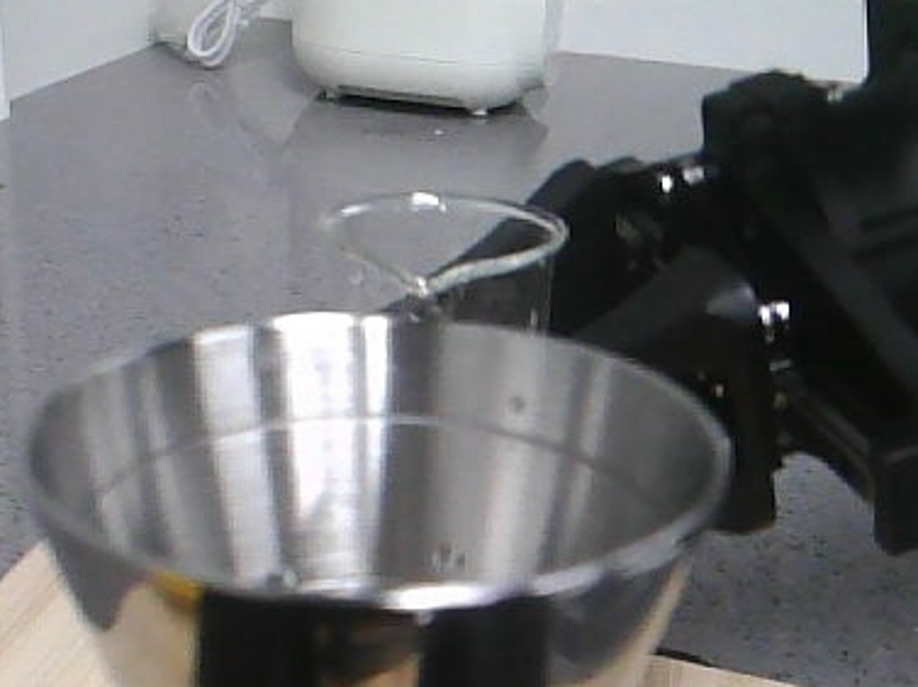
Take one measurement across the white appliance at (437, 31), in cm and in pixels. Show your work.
Real size ~ 20.9 cm
Edge pixels: (293, 31), (556, 31)
Size in the image = 556 - 293 = 263 px
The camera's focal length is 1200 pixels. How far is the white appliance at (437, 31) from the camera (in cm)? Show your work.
Depth = focal length * real size / size in the image = 1200 * 20.9 / 263 = 95.4 cm
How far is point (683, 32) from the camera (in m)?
1.224
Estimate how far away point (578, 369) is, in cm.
9.8
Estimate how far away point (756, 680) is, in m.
0.319
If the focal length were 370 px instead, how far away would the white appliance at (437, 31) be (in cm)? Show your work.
Depth = focal length * real size / size in the image = 370 * 20.9 / 263 = 29.4 cm
